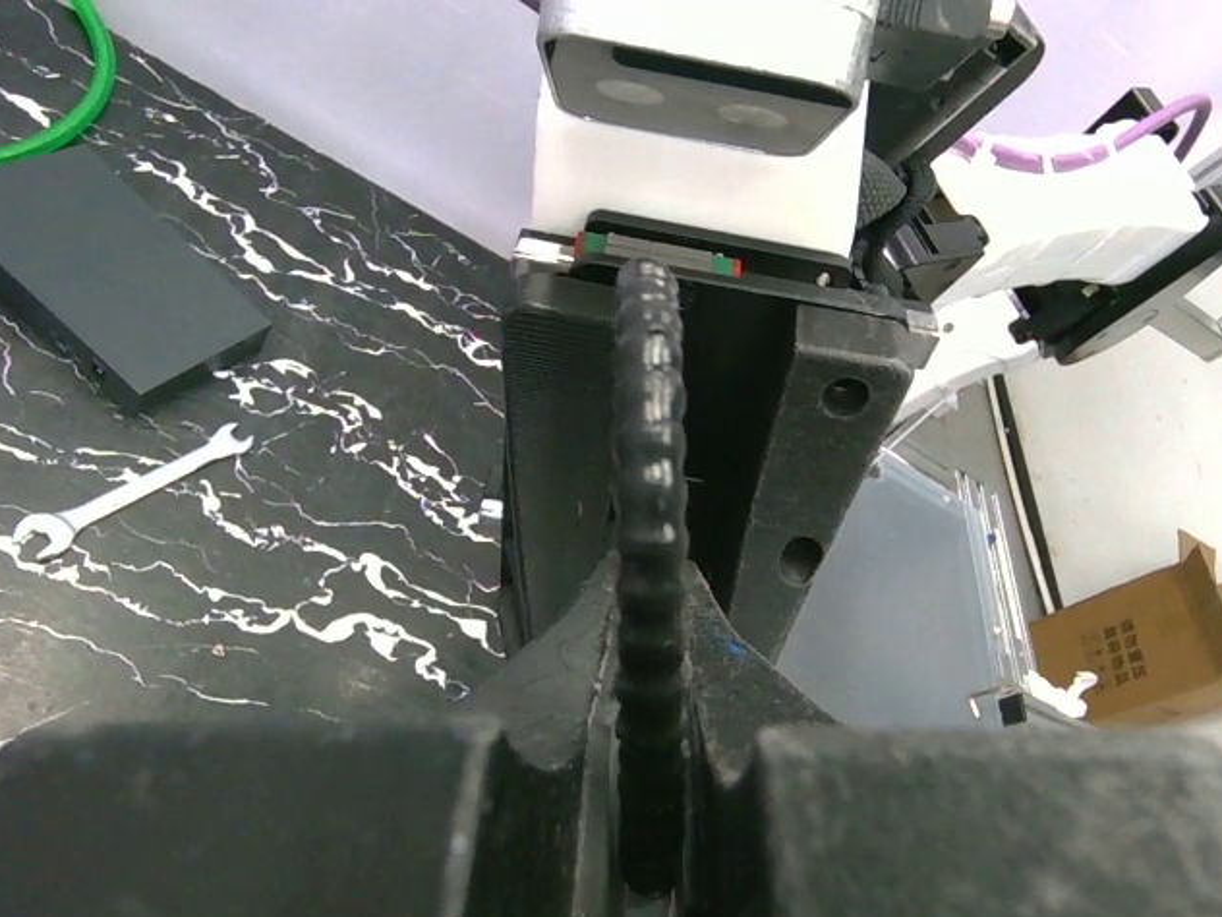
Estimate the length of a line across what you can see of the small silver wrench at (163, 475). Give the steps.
Actual size ≈ 11.6 cm
Edges: (44, 535), (239, 437)
Size in the image = √((239 − 44)² + (535 − 437)²) = 218 px
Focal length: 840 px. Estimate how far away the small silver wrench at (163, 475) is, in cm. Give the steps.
Distance from the camera = focal length × actual size ÷ size in the image = 840 × 11.6 ÷ 218 = 44.7 cm
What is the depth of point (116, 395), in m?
0.47
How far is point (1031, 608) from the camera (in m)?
2.59
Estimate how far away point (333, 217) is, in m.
0.65
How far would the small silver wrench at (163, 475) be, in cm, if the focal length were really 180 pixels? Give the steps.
Distance from the camera = focal length × actual size ÷ size in the image = 180 × 11.6 ÷ 218 = 9.6 cm
